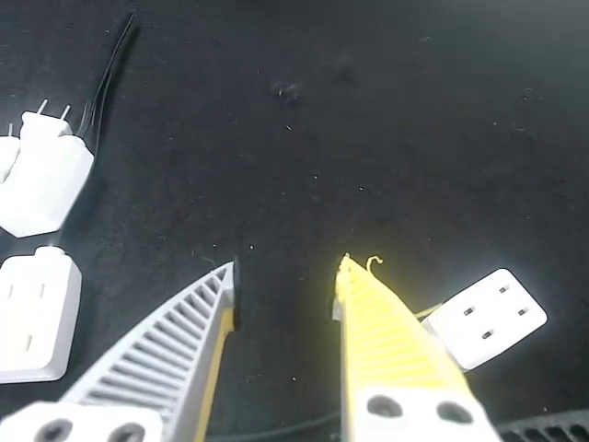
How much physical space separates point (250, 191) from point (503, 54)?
0.255 metres

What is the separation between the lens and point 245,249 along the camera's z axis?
0.214 m

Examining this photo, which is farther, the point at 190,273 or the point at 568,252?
the point at 568,252

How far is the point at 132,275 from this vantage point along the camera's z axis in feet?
0.657

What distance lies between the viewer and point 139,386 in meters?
0.084

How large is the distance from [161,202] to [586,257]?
23.6 centimetres

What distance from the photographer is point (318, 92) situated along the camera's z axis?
0.293 m

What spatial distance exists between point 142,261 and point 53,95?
14.0 cm

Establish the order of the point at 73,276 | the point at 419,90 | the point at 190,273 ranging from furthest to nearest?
the point at 419,90 > the point at 190,273 > the point at 73,276

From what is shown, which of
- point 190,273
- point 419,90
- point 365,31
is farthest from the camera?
point 365,31

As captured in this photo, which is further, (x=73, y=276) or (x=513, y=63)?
(x=513, y=63)

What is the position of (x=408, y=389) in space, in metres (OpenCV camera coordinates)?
(0.022, 0.031, 0.075)

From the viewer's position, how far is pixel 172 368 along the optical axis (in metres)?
0.089

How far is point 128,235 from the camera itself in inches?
8.38

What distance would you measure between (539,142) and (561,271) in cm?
10.2

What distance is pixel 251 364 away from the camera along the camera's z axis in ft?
0.597

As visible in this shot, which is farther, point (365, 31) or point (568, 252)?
point (365, 31)

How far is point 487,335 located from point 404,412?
0.435ft

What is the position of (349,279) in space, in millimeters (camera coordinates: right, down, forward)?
(17, 17, 111)

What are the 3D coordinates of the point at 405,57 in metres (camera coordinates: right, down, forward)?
(0.095, -0.123, 0.328)

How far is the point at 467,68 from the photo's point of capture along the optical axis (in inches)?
12.91

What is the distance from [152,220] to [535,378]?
19.9 cm

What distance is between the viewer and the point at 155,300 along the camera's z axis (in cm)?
19.4
